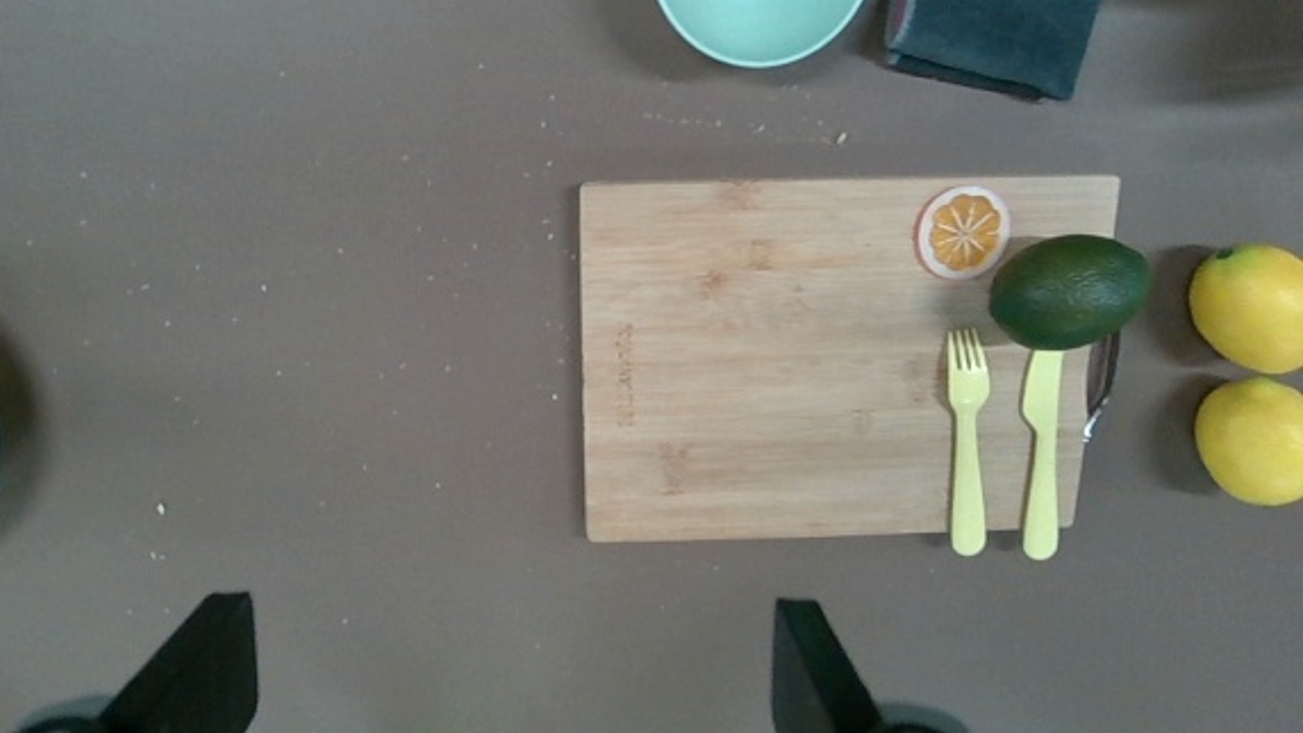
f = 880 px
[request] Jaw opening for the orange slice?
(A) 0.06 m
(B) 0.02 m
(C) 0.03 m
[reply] (A) 0.06 m
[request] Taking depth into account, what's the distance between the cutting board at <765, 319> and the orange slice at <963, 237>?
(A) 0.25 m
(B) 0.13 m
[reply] (B) 0.13 m
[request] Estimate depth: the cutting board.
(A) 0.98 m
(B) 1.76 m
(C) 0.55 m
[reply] (C) 0.55 m
